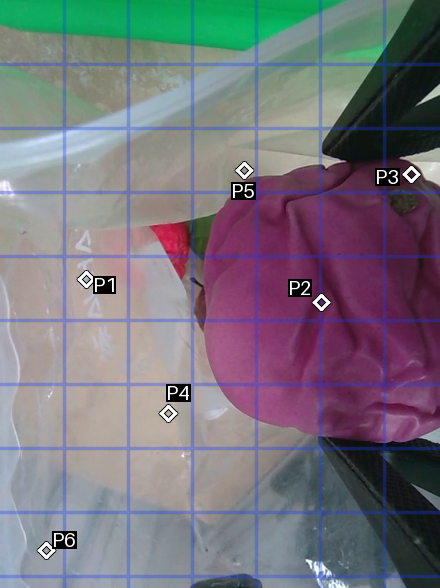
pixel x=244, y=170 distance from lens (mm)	313
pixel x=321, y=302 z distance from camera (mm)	82
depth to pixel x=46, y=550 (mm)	524
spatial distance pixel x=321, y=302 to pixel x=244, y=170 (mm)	256
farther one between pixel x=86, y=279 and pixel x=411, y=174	pixel x=86, y=279
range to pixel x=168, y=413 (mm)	456
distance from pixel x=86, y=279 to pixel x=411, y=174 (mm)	340
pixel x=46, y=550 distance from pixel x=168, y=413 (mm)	302
